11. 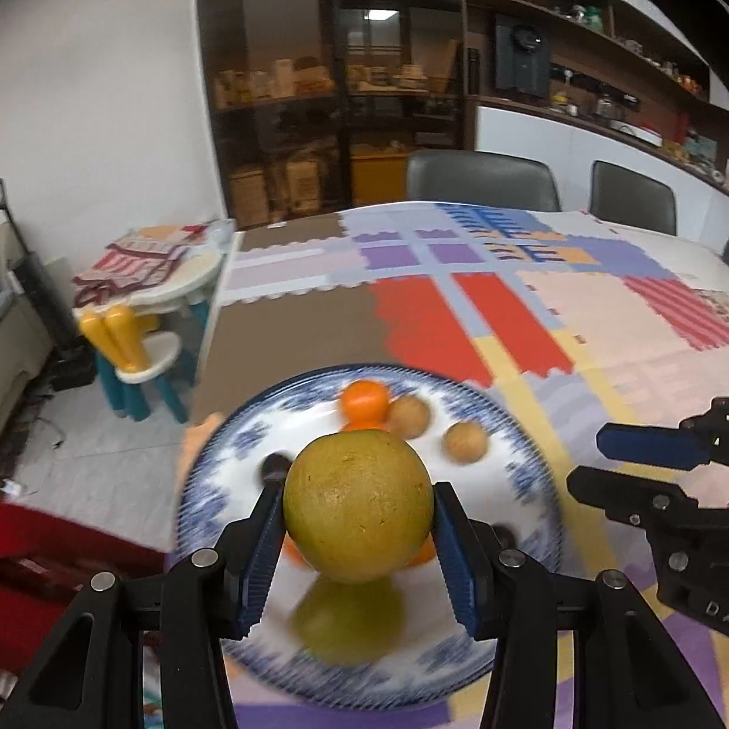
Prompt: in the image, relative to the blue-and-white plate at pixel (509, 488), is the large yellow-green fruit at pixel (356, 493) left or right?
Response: Left.

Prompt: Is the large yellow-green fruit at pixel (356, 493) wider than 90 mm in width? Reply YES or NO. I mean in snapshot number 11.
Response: NO.

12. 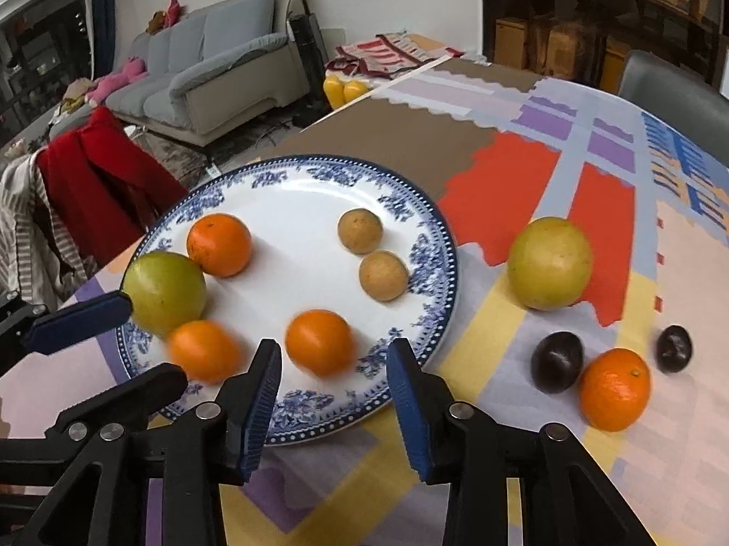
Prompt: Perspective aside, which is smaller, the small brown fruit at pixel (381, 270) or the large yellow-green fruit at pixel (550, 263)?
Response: The small brown fruit.

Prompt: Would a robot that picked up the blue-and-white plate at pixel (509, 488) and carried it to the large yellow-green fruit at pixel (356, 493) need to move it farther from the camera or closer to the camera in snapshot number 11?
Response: Closer.

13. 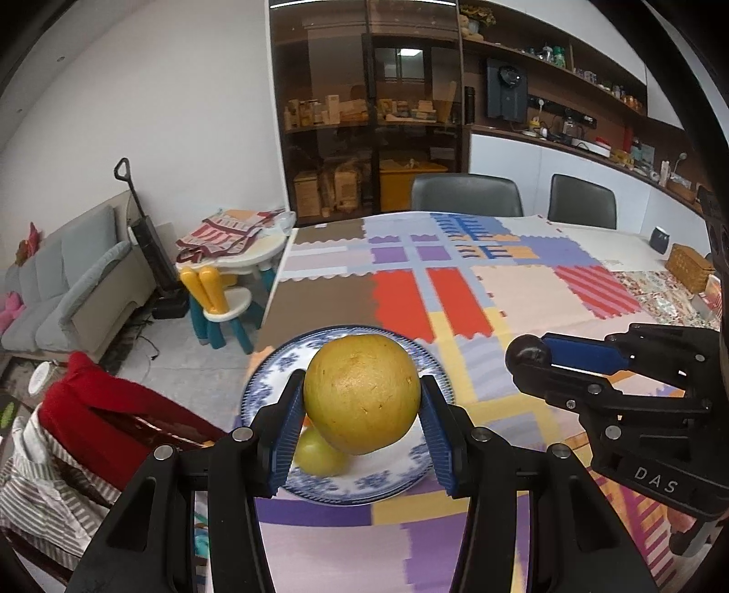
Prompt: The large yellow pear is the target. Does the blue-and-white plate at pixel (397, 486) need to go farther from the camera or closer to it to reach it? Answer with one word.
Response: Closer.

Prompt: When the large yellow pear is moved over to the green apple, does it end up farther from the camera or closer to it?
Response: Farther.

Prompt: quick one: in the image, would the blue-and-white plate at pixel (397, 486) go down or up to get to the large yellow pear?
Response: Up.

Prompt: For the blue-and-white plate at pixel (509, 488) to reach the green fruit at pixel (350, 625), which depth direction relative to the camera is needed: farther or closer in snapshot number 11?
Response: Closer.

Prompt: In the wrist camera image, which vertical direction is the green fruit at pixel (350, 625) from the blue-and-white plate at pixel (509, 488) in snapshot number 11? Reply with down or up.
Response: Down.

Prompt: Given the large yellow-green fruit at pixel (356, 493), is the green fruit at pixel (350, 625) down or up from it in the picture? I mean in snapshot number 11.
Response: Down.

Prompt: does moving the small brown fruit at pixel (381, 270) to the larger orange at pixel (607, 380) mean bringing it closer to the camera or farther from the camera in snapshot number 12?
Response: Closer.

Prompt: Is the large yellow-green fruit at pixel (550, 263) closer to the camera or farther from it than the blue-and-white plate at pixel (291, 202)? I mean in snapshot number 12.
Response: Closer.

